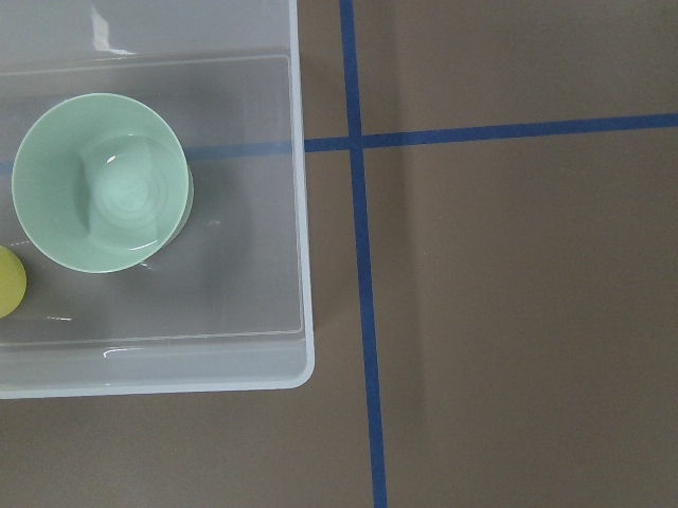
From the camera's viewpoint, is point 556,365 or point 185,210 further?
point 556,365

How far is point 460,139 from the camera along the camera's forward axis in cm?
37.0

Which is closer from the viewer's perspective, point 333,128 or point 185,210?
point 185,210

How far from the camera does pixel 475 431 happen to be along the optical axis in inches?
14.35

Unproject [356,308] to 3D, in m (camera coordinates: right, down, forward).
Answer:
(0.013, 0.039, 0.369)

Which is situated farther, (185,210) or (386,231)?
(386,231)

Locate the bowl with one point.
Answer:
[101,181]

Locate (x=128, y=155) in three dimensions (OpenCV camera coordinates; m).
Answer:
(-0.161, -0.078, 0.377)

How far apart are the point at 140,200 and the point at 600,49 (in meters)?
0.365

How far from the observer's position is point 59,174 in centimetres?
35.6

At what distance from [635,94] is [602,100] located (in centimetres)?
2.5

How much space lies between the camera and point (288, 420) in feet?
1.210

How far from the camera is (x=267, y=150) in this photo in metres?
0.374

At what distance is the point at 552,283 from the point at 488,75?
0.533 feet

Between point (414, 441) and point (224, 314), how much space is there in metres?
0.171

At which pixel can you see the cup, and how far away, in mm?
(10,282), 353 mm

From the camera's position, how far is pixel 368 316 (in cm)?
36.9

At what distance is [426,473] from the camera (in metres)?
0.365

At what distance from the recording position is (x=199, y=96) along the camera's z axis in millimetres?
377
